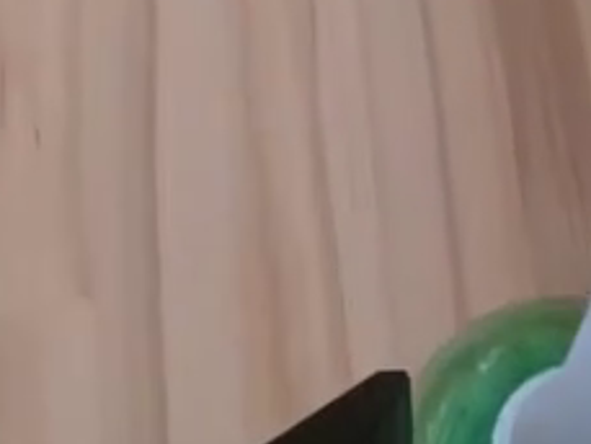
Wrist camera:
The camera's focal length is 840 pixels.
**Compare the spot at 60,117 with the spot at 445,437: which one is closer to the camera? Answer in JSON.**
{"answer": "spot at 445,437"}

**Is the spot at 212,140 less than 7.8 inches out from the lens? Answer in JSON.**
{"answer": false}

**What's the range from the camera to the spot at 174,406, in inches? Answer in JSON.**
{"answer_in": 10}

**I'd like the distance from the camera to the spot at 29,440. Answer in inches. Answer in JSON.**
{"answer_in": 11}

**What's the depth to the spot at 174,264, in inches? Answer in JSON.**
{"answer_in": 11}

